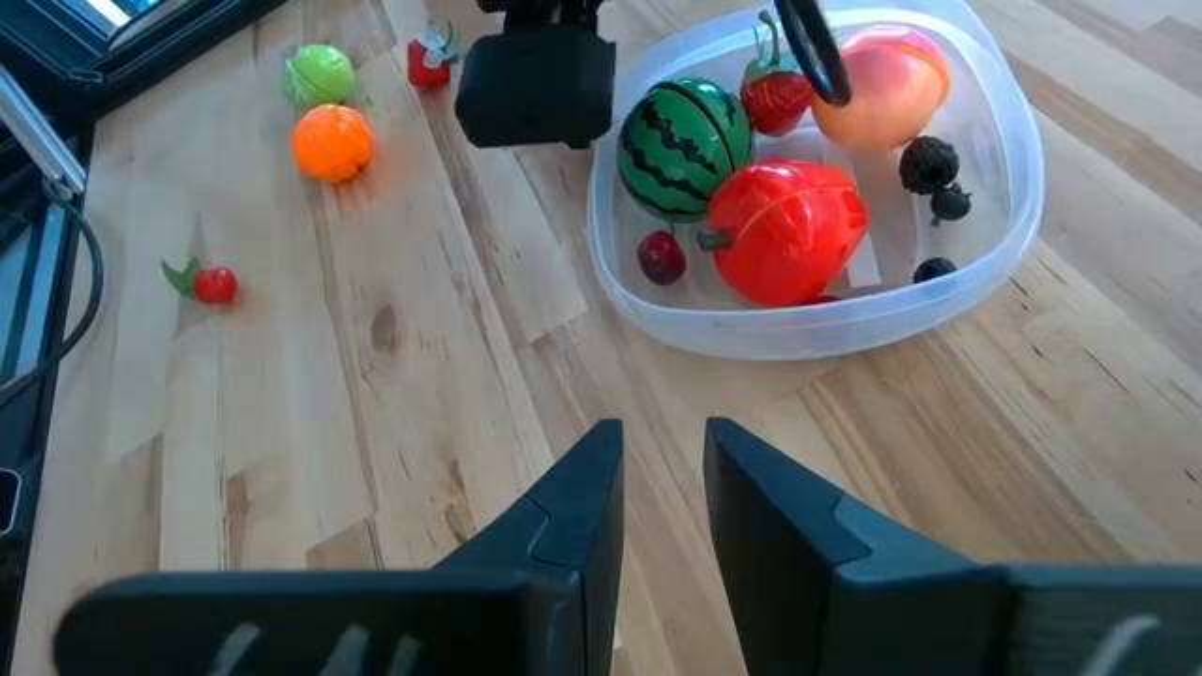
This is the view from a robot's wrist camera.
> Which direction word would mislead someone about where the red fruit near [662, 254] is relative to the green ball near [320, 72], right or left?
left
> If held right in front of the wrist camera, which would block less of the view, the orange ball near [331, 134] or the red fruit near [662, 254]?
the red fruit
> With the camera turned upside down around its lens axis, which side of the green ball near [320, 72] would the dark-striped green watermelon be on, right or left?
left
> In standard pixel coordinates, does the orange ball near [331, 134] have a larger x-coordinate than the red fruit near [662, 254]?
no
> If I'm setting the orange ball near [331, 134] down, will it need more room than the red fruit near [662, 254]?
yes
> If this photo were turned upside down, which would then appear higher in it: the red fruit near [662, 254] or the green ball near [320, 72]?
the red fruit
